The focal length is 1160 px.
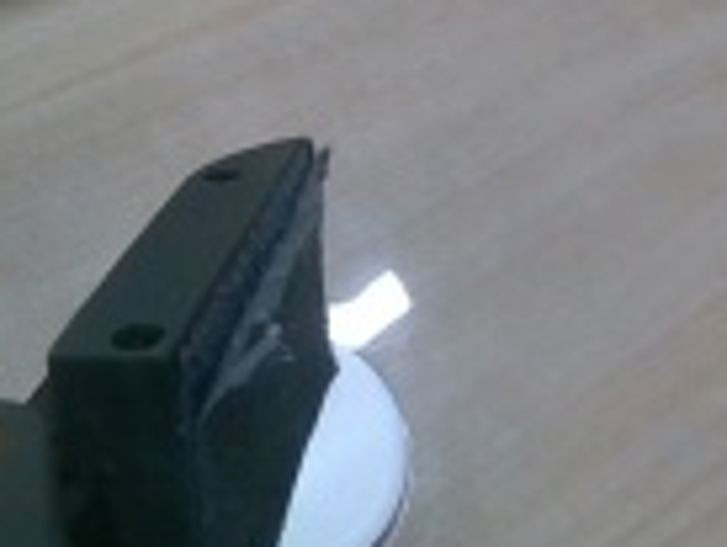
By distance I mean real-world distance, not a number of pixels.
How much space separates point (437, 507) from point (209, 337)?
0.313ft

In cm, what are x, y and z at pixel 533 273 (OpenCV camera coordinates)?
(2.8, 0.0, 18.4)

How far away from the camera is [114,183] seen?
0.578 ft

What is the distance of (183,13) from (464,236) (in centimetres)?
5.9

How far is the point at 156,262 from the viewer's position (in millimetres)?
83

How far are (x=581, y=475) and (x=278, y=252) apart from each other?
0.095 m

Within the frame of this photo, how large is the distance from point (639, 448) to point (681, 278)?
31 mm

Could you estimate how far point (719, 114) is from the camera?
0.676 feet

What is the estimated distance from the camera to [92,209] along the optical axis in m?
0.174

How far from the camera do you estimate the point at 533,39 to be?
0.671 feet

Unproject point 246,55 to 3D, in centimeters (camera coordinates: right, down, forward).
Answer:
(-1.9, -3.6, 19.0)

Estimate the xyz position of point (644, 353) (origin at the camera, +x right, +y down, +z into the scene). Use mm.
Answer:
(45, 13, 182)

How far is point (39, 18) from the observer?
185 millimetres

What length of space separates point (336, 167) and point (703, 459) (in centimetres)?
7.3

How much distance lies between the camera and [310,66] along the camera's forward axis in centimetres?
19.2

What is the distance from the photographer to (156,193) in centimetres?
17.7

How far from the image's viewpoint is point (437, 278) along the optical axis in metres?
0.180

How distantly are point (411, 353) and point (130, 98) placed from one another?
2.31 inches
